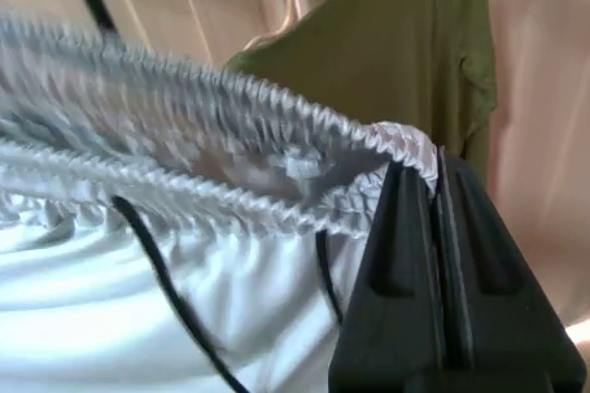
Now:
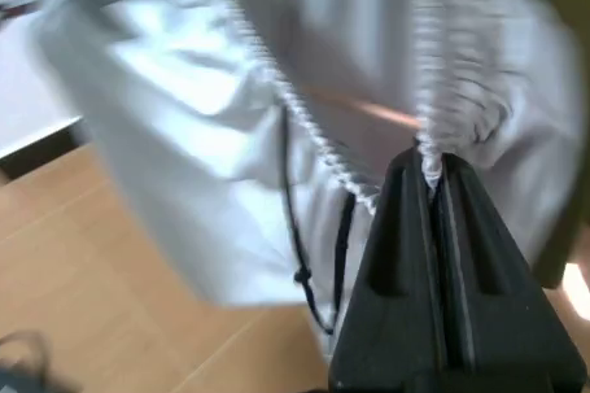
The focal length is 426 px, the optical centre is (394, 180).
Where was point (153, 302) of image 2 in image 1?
out of view
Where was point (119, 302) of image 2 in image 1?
out of view
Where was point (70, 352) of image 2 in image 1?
out of view
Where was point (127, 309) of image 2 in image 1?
out of view
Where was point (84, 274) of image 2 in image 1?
out of view
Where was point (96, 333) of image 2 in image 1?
out of view
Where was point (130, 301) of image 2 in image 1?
out of view
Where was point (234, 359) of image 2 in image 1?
out of view
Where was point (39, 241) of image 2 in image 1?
out of view
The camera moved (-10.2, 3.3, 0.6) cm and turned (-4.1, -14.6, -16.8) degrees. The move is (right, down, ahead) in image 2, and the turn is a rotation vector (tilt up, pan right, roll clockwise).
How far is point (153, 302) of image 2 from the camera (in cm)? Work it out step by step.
Same point in image 1: out of view, so can't triangulate
Depth by eye ≈ 113.6 cm
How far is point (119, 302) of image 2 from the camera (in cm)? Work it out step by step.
Same point in image 1: out of view, so can't triangulate
Depth by eye ≈ 114.3 cm
